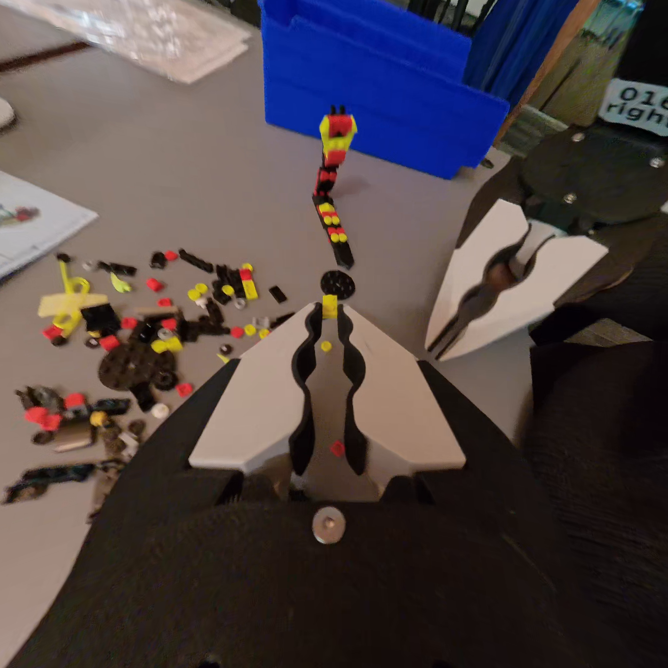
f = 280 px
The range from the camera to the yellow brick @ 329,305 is 0.148 metres.
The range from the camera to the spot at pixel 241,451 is 0.066 metres.
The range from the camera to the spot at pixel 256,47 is 0.446 metres.
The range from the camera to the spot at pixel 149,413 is 0.167 metres.
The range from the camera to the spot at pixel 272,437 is 0.070 metres.
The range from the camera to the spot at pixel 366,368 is 0.092 metres.
